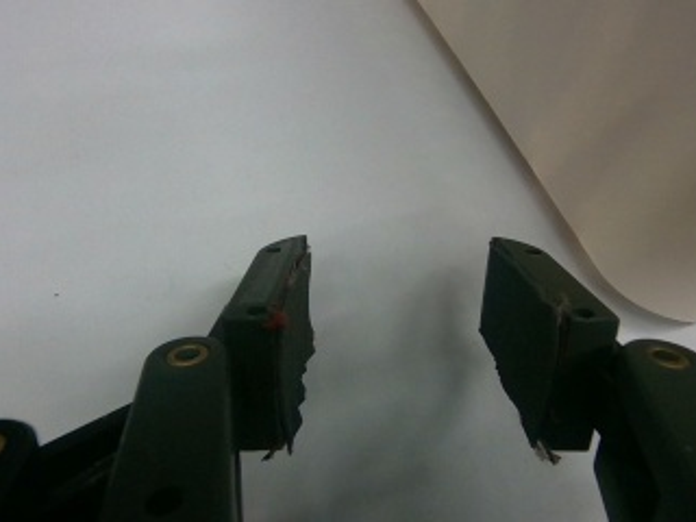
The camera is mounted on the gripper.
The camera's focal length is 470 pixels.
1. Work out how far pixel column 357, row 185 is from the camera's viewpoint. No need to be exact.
~6 inches
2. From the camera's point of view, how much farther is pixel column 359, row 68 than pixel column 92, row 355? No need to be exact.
~2 inches
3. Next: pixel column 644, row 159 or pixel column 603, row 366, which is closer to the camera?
Pixel column 603, row 366
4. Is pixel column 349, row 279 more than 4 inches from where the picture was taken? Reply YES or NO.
YES
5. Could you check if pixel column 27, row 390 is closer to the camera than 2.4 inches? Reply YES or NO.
NO
